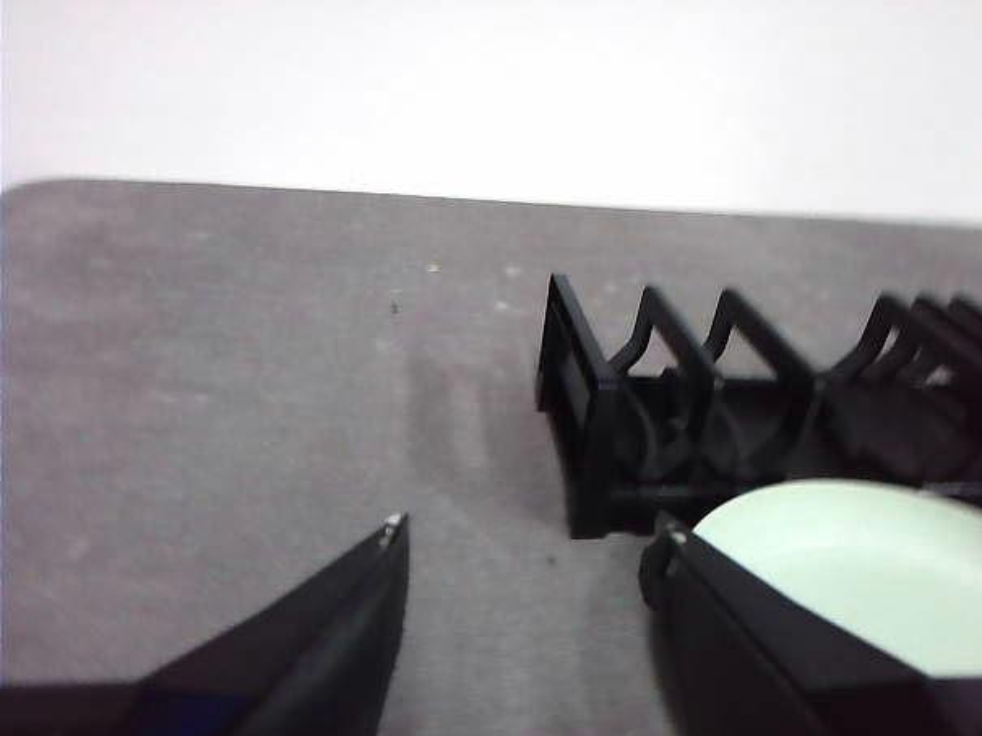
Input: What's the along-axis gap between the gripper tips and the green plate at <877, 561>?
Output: Approximately 166mm.
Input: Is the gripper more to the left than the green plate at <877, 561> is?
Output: Yes.
